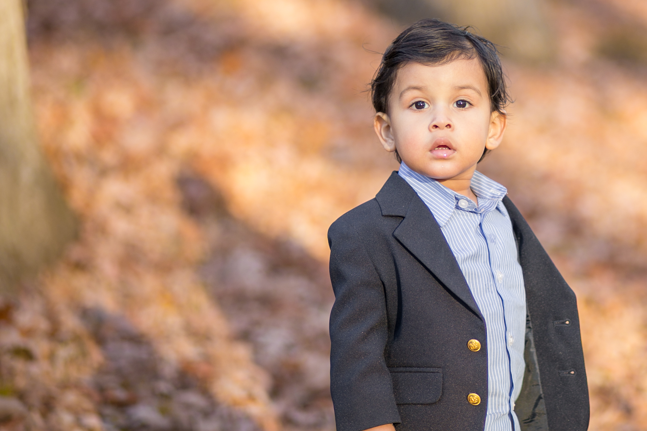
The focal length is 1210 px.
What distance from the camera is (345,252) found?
3.91m

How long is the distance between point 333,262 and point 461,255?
0.45 meters

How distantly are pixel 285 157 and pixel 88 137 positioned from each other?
2364 millimetres

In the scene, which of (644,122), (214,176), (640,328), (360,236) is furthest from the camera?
(644,122)

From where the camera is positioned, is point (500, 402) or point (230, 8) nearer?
point (500, 402)

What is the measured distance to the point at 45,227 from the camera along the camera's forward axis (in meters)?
9.11

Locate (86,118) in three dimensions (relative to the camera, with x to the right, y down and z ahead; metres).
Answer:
(-2.37, -0.97, 12.07)

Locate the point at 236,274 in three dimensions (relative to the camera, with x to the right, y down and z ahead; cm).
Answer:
(-75, 51, 1041)

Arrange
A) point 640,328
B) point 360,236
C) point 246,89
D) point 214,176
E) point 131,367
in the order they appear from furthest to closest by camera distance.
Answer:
1. point 246,89
2. point 214,176
3. point 640,328
4. point 131,367
5. point 360,236

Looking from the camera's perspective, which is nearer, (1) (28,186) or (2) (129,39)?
(1) (28,186)

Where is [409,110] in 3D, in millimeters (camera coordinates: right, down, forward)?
(290, -355, 4080)

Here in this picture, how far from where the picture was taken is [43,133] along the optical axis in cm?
1143

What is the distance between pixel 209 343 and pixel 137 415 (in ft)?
5.50

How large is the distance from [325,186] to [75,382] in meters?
5.64

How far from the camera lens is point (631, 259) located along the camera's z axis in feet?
39.5

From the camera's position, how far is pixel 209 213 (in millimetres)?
11636

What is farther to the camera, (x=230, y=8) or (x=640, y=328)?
(x=230, y=8)

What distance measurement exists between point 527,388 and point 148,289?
547cm

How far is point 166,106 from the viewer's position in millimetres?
13431

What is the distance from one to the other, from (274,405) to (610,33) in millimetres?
16236

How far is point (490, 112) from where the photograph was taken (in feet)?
14.1

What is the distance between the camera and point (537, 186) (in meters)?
14.1

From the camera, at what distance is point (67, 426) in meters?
6.73
